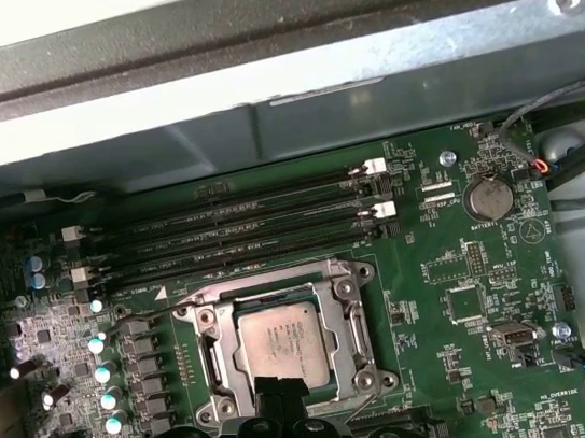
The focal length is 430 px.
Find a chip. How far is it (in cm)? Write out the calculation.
Location: (282, 341)
Opposite edges: (245, 358), (322, 341)
Span in the image = √((322 - 245)² + (358 - 341)²) = 79 px
Actual span ≈ 3.8 cm
Depth = focal length · actual span / span in the image = 430 · 3.8 / 79 = 20.7 cm
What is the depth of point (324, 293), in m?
0.206
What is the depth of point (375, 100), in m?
0.136
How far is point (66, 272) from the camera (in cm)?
22.1
